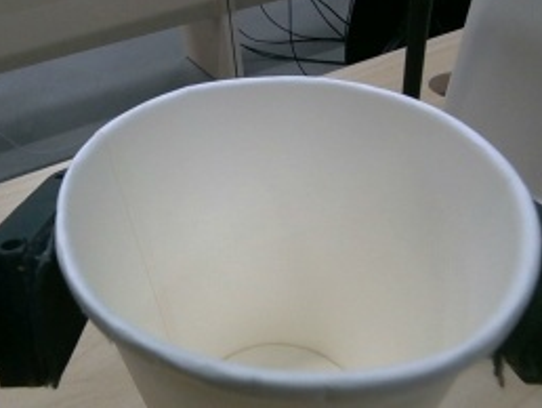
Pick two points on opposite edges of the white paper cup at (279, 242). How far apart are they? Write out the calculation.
Actual size ≈ 6.6 cm
Endpoints: (57, 242), (538, 242)
Size in the image = 538 − 57 = 481 px
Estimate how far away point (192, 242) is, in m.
0.102
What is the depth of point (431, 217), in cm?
8.4
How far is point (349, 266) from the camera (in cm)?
10.1
